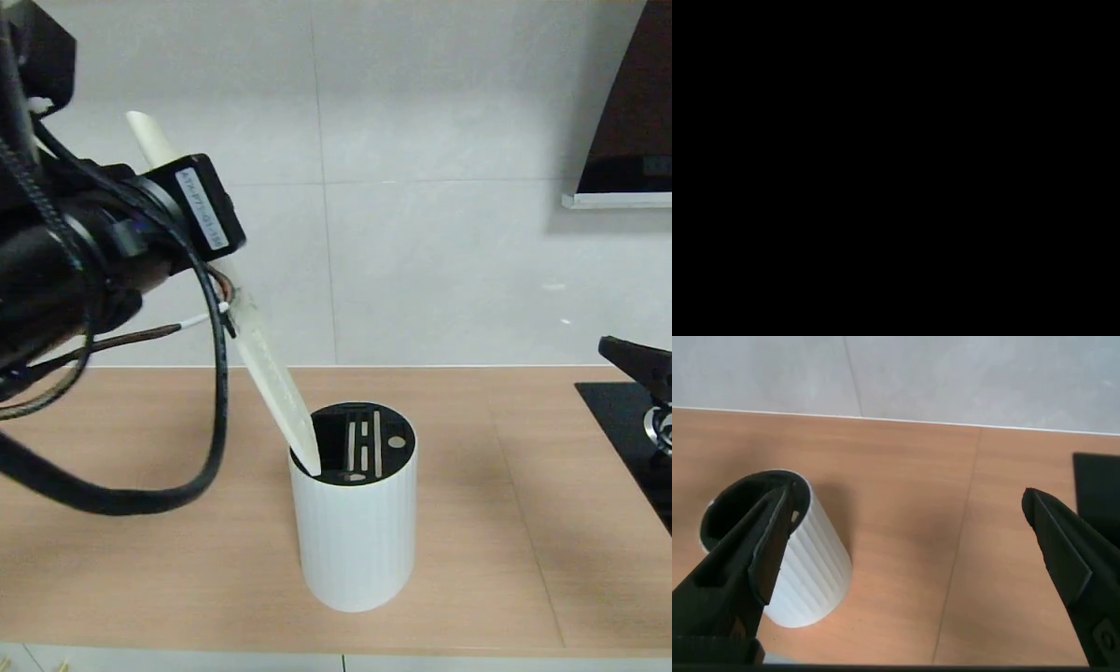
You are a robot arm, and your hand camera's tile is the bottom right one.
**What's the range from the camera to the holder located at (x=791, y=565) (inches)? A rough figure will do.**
Close to 14 in.

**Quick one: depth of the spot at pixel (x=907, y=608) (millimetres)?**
Close to 461 mm.

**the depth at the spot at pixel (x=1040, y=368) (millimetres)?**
Estimated at 597 mm.

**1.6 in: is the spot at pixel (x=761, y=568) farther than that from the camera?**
Yes

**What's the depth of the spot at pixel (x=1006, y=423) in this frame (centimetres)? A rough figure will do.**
The spot at pixel (x=1006, y=423) sits about 71 cm away.

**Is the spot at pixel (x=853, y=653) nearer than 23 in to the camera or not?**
Yes

